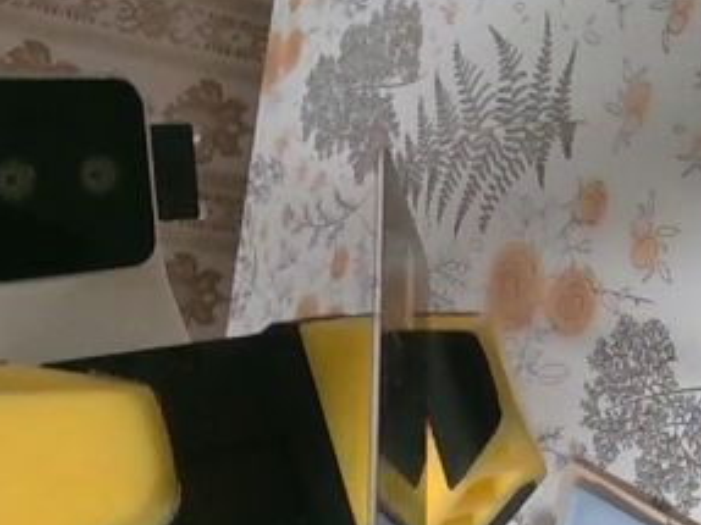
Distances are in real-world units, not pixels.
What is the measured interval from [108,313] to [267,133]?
0.519 meters

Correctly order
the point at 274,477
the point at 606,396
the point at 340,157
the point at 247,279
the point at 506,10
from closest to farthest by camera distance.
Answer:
the point at 274,477, the point at 606,396, the point at 506,10, the point at 340,157, the point at 247,279

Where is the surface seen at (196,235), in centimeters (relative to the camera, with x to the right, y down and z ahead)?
(-12.6, -2.1, 79.2)

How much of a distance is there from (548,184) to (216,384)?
24.3 cm

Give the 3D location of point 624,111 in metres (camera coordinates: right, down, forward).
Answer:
(0.106, -0.058, 0.374)

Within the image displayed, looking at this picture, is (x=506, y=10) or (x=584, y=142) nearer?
(x=584, y=142)

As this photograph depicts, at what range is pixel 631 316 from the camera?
1.165 feet

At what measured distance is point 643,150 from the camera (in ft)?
1.190

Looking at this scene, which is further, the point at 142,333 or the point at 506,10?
the point at 506,10

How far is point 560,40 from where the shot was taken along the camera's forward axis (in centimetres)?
41.7

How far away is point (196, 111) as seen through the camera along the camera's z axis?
2.572ft

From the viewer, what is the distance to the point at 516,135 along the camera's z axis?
17.13 inches

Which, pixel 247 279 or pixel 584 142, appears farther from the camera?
pixel 247 279

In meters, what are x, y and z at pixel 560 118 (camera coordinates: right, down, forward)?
(0.089, -0.060, 0.409)

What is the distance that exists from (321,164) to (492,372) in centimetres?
47.9

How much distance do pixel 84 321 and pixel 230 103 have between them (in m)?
0.610

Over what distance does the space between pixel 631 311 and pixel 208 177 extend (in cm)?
49.8

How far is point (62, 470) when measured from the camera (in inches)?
4.71

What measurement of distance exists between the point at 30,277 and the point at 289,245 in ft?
1.498

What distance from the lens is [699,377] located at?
32.2 centimetres

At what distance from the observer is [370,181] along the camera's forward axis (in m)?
0.558

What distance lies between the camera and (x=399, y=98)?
540 mm

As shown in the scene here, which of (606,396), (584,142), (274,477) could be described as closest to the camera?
(274,477)
